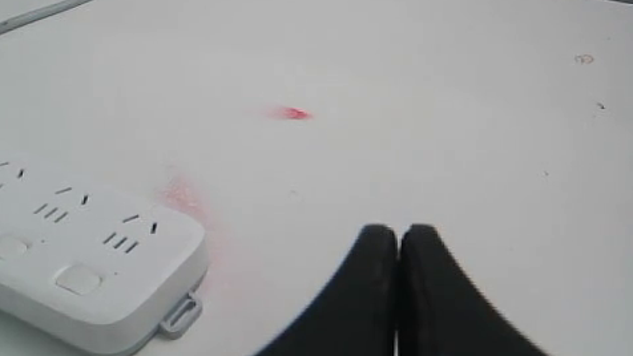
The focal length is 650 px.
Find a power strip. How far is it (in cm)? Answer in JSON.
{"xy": [100, 266], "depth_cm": 27.5}
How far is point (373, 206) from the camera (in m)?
0.366
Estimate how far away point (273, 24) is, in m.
0.544
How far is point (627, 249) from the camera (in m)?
0.363
